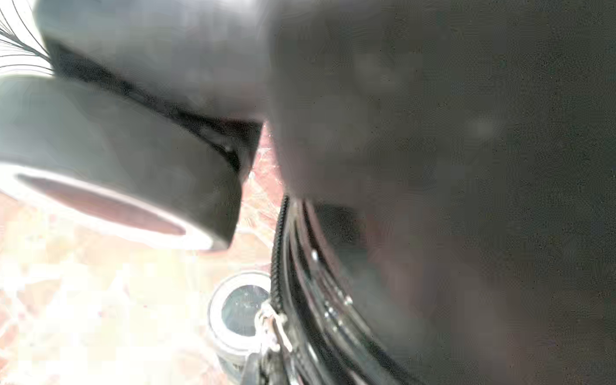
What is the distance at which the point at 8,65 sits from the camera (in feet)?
1.269

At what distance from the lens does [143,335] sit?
0.207 m

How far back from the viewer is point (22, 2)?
37.5 cm

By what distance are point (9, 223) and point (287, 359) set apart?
1.242 feet

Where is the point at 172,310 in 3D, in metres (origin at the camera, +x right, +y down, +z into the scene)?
(-0.110, 0.089, 0.221)

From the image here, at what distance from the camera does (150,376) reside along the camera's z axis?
189mm

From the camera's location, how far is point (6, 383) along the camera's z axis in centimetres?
18.1

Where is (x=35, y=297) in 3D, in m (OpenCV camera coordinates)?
(-0.245, 0.088, 0.226)

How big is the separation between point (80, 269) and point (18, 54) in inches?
15.06

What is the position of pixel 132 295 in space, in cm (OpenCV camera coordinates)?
(-15.0, 8.2, 22.8)

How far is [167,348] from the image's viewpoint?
20.2 centimetres

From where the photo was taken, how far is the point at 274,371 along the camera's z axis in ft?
0.266

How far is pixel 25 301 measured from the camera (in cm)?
22.2

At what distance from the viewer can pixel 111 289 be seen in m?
0.232

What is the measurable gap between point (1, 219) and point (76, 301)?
173mm
